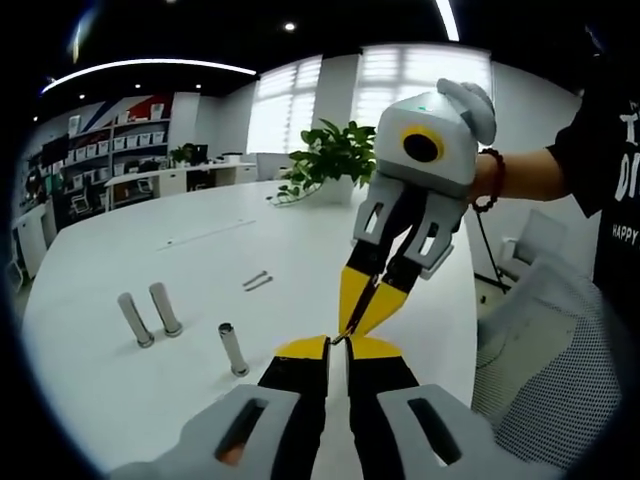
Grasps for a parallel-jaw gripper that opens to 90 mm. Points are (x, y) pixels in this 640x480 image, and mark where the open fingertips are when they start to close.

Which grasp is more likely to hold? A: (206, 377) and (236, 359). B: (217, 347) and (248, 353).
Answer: B

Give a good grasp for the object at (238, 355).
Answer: [[217, 348], [248, 353]]

